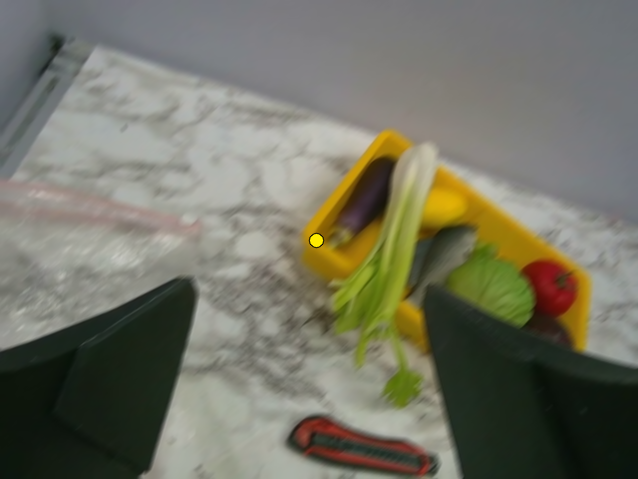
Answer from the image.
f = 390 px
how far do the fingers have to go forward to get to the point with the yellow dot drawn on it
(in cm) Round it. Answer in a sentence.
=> That'd be 19 cm.
